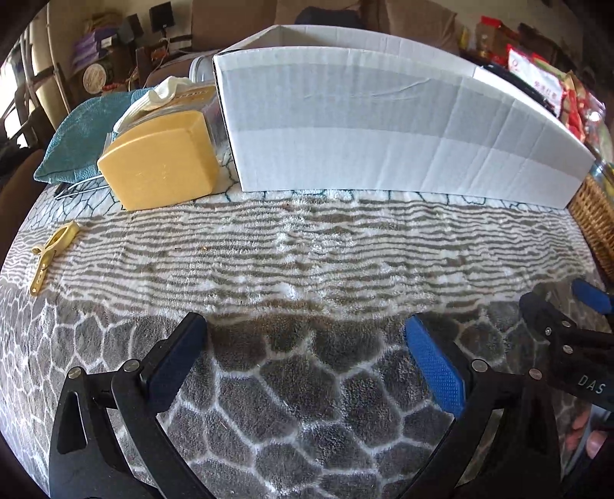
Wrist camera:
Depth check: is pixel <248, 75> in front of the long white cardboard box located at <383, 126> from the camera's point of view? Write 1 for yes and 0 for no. 1
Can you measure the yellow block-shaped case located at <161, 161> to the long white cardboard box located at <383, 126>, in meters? approx. 0.139 m
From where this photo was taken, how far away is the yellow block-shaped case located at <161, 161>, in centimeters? approx. 12.5 cm
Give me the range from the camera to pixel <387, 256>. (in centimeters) approx. 13.1 cm
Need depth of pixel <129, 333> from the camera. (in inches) approx. 3.9 in
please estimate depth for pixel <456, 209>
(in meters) approx. 0.155 m
